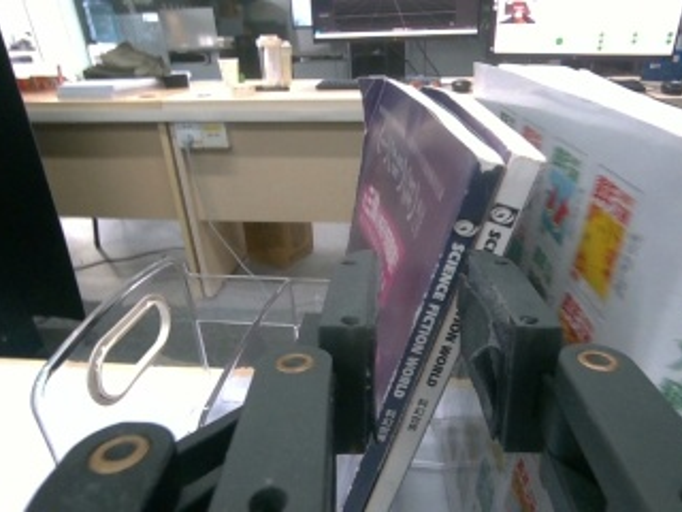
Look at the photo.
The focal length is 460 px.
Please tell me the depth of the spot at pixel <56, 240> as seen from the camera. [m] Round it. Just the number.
1.3
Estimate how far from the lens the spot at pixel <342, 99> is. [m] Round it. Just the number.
1.4
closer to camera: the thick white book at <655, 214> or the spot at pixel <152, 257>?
thick white book at <655, 214>
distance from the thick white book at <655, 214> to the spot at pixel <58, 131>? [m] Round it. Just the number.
1.8
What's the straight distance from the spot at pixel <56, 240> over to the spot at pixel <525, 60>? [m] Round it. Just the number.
1.6
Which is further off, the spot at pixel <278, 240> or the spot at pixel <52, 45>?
spot at pixel <52, 45>
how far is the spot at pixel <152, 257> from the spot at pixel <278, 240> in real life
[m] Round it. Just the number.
0.6
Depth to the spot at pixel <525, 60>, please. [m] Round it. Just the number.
1.6
